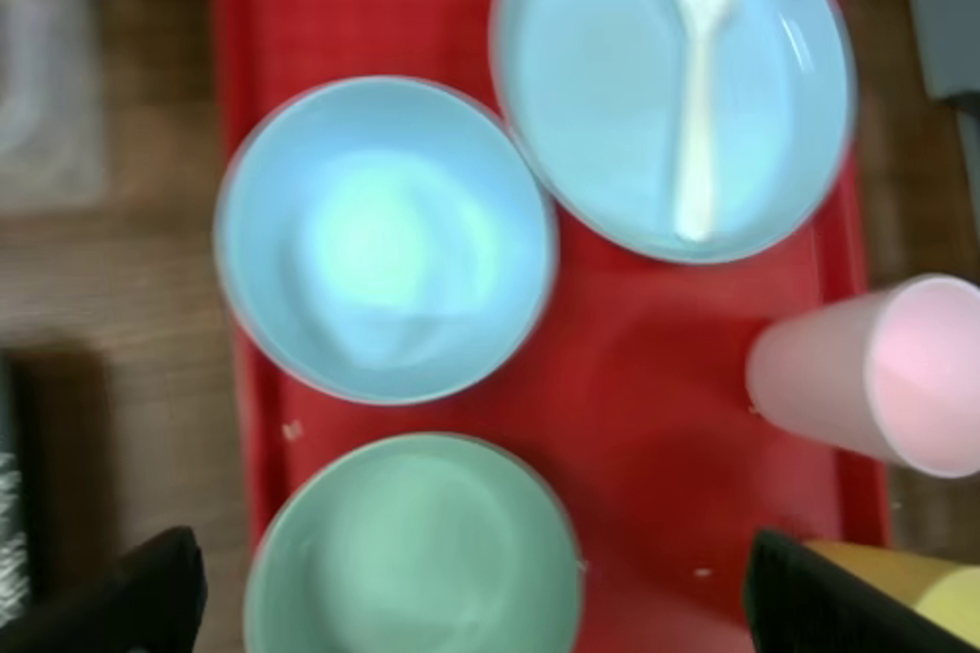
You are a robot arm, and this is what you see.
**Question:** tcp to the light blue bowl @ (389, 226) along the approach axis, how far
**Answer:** About 0.196 meters

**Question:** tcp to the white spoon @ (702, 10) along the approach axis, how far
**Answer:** About 0.277 meters

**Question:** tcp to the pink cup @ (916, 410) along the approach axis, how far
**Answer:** About 0.153 meters

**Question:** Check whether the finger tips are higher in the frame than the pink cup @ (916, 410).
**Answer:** No

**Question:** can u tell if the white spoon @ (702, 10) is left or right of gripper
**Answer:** Right

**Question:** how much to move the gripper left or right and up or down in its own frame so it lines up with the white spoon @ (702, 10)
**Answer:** Right by 0.109 meters and up by 0.079 meters

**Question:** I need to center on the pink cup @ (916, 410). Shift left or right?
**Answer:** Right

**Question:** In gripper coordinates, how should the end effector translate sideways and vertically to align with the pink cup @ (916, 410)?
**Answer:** Right by 0.184 meters and down by 0.072 meters

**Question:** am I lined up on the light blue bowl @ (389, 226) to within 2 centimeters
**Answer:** No

